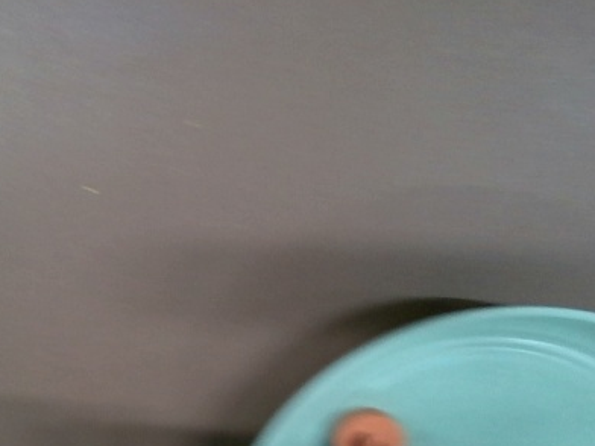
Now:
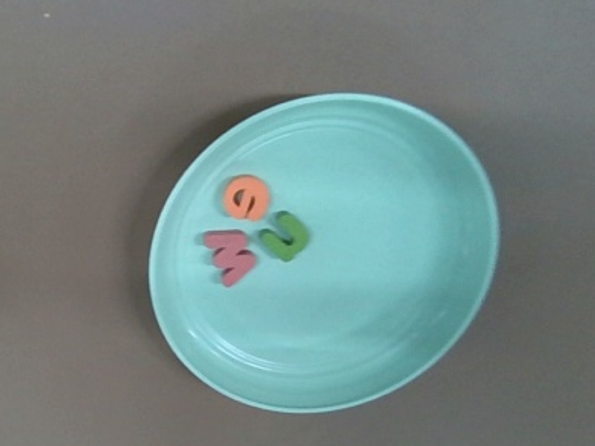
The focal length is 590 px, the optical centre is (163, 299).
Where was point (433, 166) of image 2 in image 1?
out of view
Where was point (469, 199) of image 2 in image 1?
out of view
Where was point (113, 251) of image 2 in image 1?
out of view
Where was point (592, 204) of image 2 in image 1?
out of view
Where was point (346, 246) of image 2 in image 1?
out of view
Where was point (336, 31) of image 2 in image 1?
[516, 216]
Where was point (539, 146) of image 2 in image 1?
out of view
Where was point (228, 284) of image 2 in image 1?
out of view
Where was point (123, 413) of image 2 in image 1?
out of view
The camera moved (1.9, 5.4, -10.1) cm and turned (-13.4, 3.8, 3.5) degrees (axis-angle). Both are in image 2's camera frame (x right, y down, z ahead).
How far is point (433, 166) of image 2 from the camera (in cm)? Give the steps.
Same point in image 1: out of view, so can't triangulate
Estimated depth ≈ 32.3 cm
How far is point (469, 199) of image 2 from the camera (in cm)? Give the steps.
Same point in image 1: out of view, so can't triangulate
Estimated depth ≈ 32.5 cm
